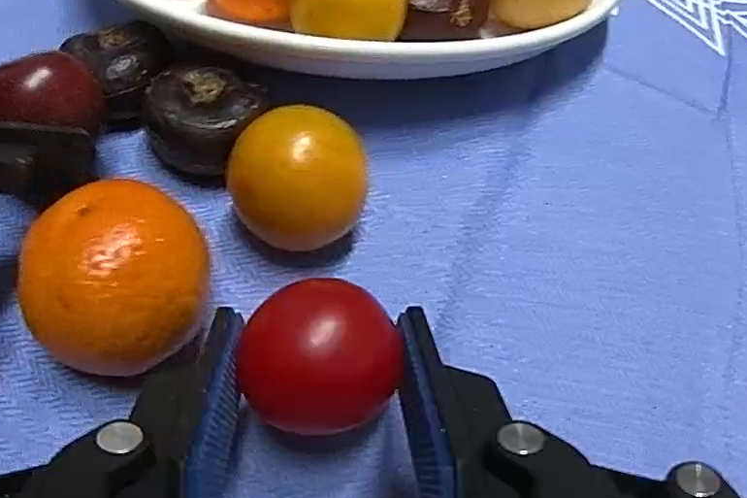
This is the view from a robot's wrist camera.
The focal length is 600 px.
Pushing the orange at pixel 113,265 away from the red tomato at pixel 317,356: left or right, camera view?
left
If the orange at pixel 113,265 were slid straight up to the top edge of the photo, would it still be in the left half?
yes
